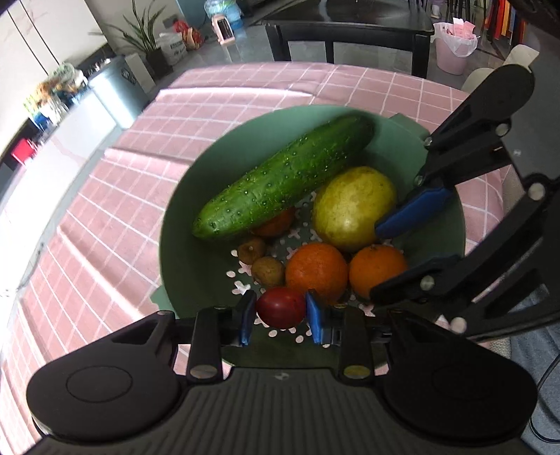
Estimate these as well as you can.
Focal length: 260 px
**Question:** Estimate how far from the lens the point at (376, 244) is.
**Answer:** 17.4 centimetres

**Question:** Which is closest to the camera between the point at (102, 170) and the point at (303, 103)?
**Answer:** The point at (303, 103)

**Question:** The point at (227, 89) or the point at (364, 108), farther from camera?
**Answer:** The point at (227, 89)

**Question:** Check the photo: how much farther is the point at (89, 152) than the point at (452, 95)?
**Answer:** 91.4 centimetres

